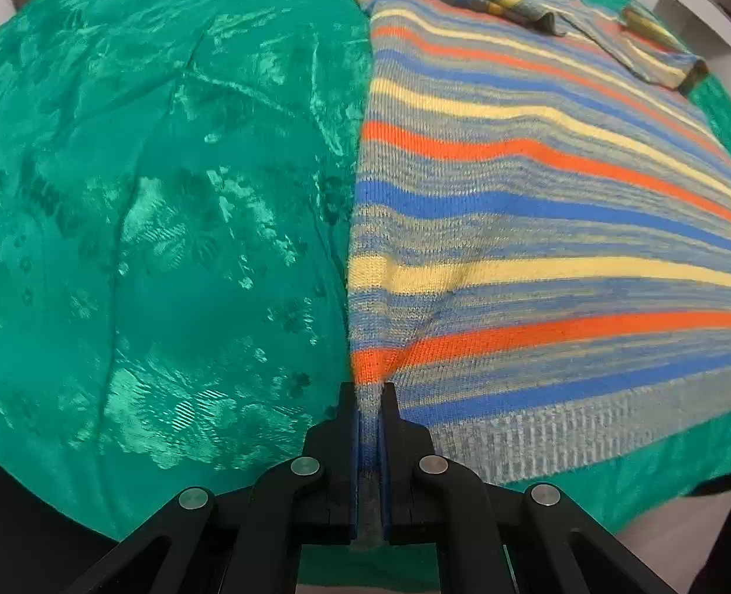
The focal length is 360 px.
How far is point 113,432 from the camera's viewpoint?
87 millimetres

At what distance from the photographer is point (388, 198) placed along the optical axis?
11.7 cm

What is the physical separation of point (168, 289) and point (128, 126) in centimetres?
8.7

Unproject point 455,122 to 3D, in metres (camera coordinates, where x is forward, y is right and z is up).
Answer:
(0.130, 0.036, 0.070)

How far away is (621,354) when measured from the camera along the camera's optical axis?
10.9 cm

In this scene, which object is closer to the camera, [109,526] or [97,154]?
[109,526]

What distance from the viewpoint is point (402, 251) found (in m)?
0.11

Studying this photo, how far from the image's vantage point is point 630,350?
110 mm

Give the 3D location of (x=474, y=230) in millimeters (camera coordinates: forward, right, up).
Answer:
(117, 37, 22)

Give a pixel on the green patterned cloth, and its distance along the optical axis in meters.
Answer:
(135, 206), 0.111 meters

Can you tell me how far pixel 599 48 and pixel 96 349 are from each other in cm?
37.9

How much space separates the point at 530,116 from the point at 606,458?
0.465 ft

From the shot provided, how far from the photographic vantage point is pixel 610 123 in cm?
14.6

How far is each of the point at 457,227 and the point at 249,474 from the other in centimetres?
10.2

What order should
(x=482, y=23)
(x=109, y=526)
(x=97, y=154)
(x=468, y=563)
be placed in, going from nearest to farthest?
(x=468, y=563) < (x=109, y=526) < (x=97, y=154) < (x=482, y=23)

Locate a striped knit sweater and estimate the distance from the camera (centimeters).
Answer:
[545, 218], 12.1 centimeters

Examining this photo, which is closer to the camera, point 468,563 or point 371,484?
point 468,563

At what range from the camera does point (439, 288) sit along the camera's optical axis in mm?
111

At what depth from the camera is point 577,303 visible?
4.43 inches
